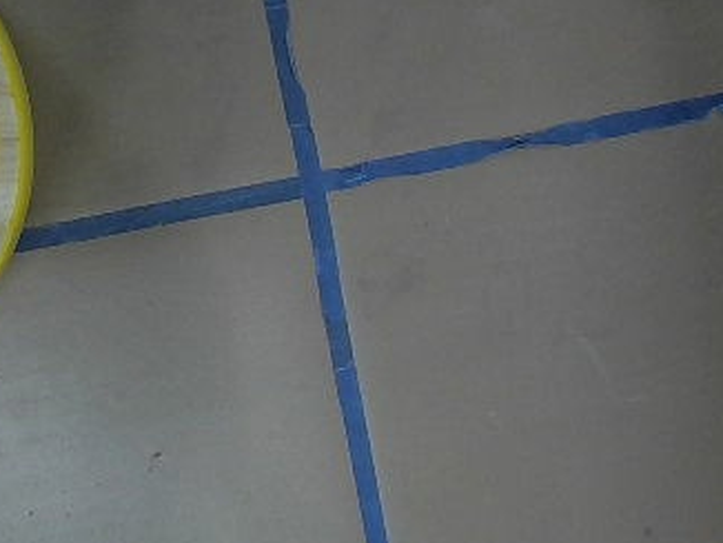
So how far away from us is the spot at (249,202) in this picture? Roughly is fine. Spell it out. -> eighteen inches
I'd like the distance from the camera to the spot at (87,304). Roughly is fine. Spell it out. -> eighteen inches
From this vantage point, how far off is the spot at (207,29)? Roughly is fine. Spell it out. -> eighteen inches
Measure the straight-line distance from the spot at (533,455) to the spot at (25,446). Roughly is fine. Spell it out. -> nine inches
Range to the spot at (25,446)? Roughly is fine. Spell it out. -> eighteen inches
Along the viewing direction, how far away is the spot at (120,154)? Roughly is fine. Spell it out. -> eighteen inches
What is the true 3D distance from the spot at (87,304) to the spot at (120,154)? Roughly is fine. Spell it out. -> three inches
